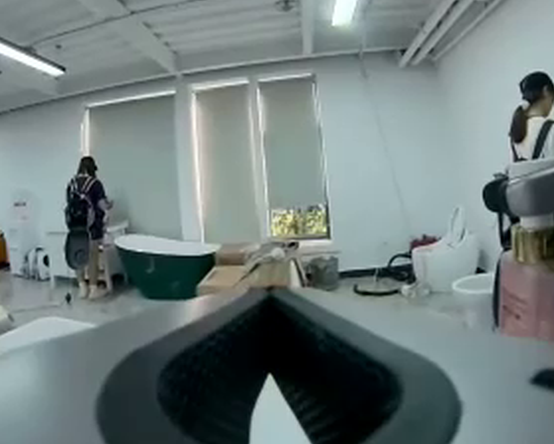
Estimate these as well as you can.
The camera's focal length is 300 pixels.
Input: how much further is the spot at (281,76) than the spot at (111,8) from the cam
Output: 1.63 metres
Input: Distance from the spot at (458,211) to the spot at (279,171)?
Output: 2.14 metres
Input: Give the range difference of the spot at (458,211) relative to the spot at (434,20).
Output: 0.78 metres
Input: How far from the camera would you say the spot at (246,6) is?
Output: 2.38 metres
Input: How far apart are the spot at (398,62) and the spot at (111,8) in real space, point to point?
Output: 3.41 metres
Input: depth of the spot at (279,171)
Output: 3.80 metres
